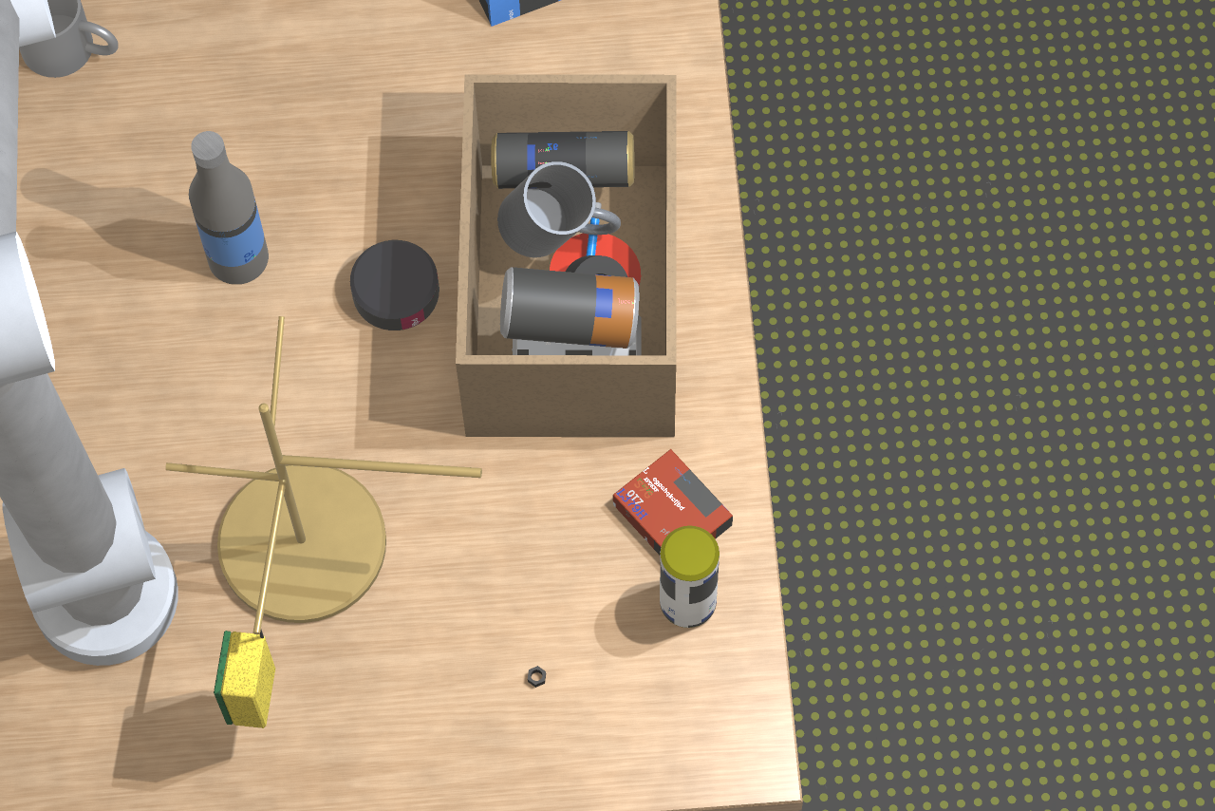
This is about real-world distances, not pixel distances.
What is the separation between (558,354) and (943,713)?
0.872 metres

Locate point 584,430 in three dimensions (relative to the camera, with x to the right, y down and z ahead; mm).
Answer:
(-22, 24, 2933)

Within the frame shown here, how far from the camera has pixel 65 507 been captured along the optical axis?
2530 millimetres

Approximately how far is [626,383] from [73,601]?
1.764 feet

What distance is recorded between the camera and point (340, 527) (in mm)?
2898

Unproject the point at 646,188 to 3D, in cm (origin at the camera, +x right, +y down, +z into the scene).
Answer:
(3.9, -21.5, 304.9)

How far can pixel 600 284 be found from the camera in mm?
2830

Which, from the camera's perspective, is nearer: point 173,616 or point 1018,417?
point 173,616

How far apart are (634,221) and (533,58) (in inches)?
8.36

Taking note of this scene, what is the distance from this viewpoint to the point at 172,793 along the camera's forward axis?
9.225 feet

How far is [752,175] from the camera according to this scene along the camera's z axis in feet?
12.575

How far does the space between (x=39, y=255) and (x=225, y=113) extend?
0.236 meters

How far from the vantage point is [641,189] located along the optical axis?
10.004 feet

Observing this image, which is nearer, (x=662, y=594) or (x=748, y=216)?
(x=662, y=594)

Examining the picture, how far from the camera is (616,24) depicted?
3.128m

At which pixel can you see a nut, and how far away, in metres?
(538, 670), 2.848 metres

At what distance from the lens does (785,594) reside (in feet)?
11.851

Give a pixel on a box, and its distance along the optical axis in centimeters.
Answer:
(670,501), 289.1 centimeters

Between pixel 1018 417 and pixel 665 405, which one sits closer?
pixel 665 405
